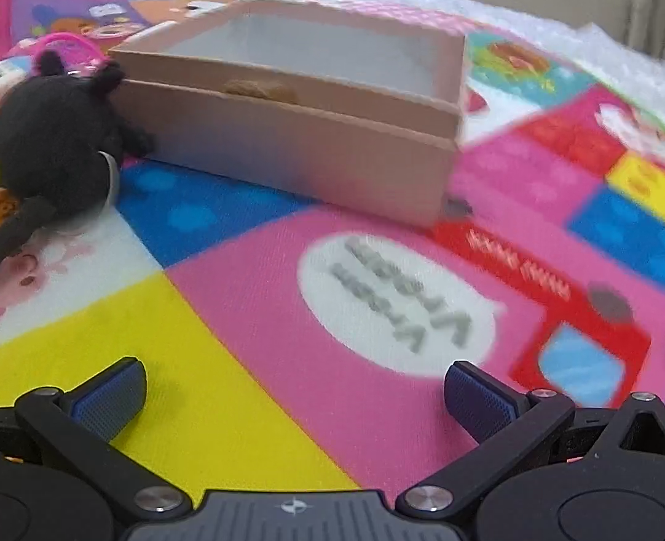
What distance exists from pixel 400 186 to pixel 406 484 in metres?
0.137

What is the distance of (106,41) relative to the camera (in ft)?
1.106

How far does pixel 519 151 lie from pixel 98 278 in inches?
11.63

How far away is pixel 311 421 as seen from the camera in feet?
0.464

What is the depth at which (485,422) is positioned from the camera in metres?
0.107

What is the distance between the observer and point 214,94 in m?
0.210

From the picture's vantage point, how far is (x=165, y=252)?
0.633 feet

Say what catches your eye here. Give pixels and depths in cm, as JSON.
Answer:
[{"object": "open pink cardboard box", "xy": [287, 148], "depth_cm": 22.0}, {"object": "black plush toy", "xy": [53, 135], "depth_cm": 17.0}, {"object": "mat", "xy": [225, 308], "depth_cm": 17.3}]

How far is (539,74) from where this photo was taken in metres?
0.487

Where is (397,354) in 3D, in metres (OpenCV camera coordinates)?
(0.024, 0.031, 0.164)

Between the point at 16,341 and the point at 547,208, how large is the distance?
0.286 meters

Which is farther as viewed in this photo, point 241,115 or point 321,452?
point 241,115

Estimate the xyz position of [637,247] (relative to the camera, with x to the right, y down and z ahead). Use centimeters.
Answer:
(19.1, -1.3, 24.0)

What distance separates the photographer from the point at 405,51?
34.5 cm

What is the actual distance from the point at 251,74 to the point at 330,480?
0.584ft

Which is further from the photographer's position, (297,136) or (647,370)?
(297,136)

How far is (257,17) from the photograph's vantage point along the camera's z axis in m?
0.351

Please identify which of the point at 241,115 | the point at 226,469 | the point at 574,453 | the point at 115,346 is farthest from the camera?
the point at 241,115
